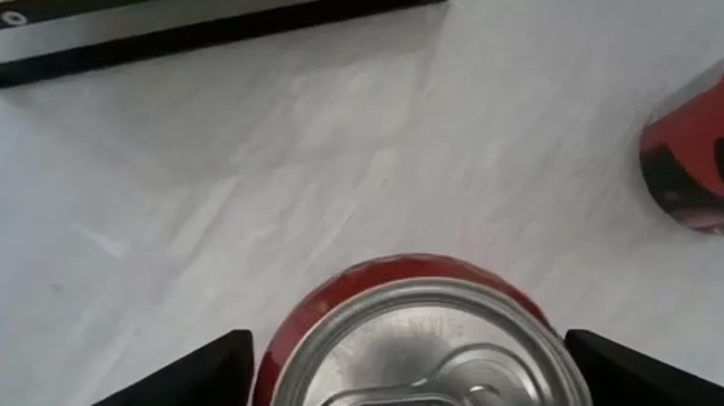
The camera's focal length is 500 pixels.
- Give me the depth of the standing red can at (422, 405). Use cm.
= 7.7
